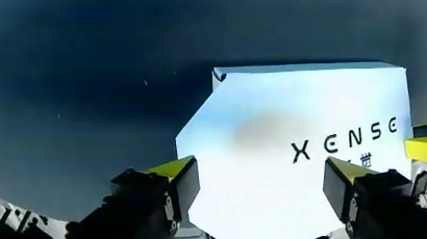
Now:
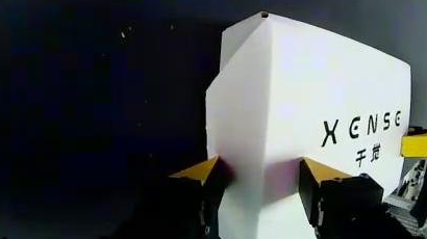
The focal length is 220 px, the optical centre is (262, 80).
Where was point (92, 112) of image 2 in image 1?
[141, 129]
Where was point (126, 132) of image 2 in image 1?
[162, 137]
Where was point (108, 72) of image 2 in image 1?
[147, 107]
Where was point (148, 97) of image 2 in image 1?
[172, 118]
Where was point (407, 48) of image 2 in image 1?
out of view
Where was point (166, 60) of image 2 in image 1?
[180, 96]
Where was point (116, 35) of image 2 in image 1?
[146, 86]
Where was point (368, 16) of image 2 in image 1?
[369, 19]
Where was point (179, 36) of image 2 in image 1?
[186, 80]
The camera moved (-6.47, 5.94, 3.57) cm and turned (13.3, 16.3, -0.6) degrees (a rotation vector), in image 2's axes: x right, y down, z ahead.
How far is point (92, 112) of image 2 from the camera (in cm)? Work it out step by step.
Same point in image 1: (141, 129)
Lens distortion: too large to triangulate
Depth ~ 8.3 cm
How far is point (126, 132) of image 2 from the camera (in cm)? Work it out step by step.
Same point in image 1: (162, 137)
Lens distortion: too large to triangulate
Depth ~ 9.4 cm
